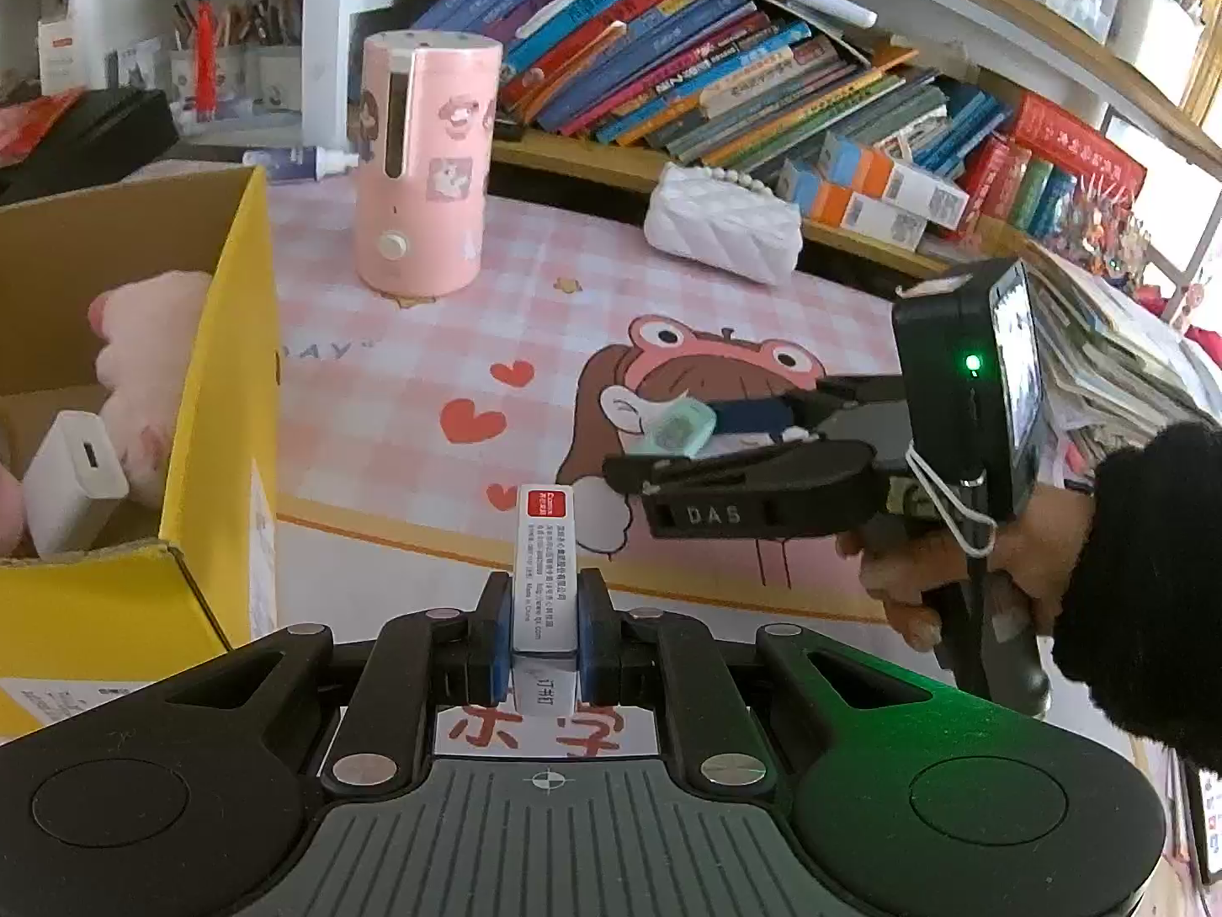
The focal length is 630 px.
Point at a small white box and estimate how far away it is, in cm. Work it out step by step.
Location: (546, 535)
Edges: (515, 569), (576, 569)
Apparent size = 576 - 515 = 61 px
Physical size ≈ 1.3 cm
Depth = focal length × physical size / apparent size = 630 × 1.3 / 61 = 13.4 cm
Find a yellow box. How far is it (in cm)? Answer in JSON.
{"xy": [27, 341], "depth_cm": 25.1}
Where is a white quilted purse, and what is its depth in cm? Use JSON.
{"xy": [724, 219], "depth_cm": 44.1}
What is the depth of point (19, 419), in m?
0.258
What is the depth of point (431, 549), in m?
0.257
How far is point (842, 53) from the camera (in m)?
0.464
